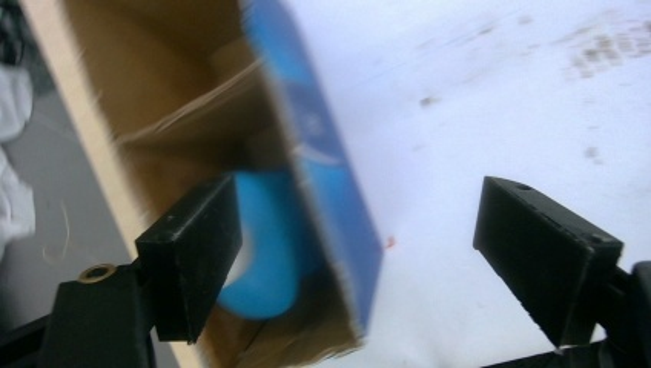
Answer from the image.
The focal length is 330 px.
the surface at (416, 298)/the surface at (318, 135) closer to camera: The surface at (318, 135)
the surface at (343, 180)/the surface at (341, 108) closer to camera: The surface at (343, 180)
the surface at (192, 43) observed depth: 11.6 inches
